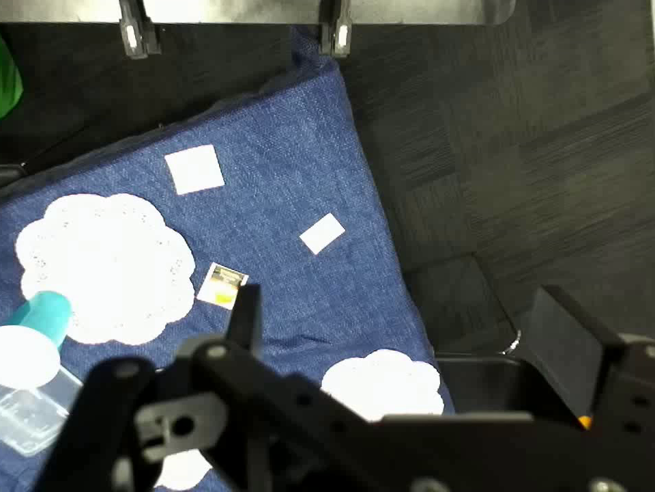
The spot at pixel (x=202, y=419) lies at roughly 11.4 cm from the camera.
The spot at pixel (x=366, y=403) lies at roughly 89.5 cm from the camera.
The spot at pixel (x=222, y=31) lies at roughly 130.0 cm from the camera.
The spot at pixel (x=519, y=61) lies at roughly 150.8 cm from the camera.
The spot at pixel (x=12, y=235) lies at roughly 66.2 cm from the camera.
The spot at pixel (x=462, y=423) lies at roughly 9.6 cm from the camera.
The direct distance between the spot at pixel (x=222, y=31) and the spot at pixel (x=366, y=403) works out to 99.6 cm.
